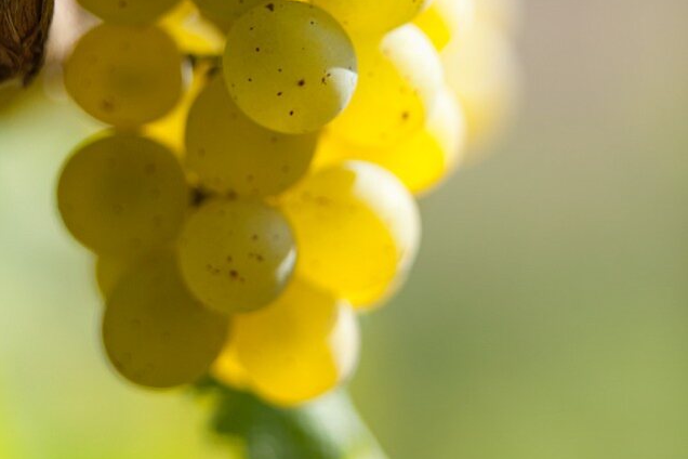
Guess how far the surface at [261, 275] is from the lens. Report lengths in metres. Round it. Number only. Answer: 0.18
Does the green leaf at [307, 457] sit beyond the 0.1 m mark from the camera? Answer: yes
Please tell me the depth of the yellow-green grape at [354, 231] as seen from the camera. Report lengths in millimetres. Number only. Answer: 186
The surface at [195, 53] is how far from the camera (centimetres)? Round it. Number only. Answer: 19
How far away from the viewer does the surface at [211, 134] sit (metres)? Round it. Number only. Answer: 0.18
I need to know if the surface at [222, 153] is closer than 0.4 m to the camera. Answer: yes
